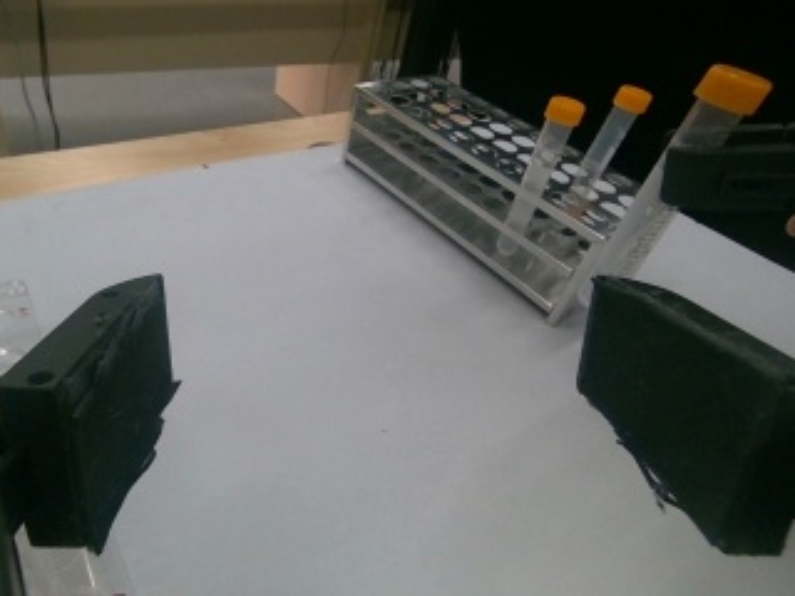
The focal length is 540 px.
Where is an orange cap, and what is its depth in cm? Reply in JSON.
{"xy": [736, 90], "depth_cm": 19.2}
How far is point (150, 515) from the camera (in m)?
0.23
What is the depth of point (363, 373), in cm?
31.0
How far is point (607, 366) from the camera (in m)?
0.10
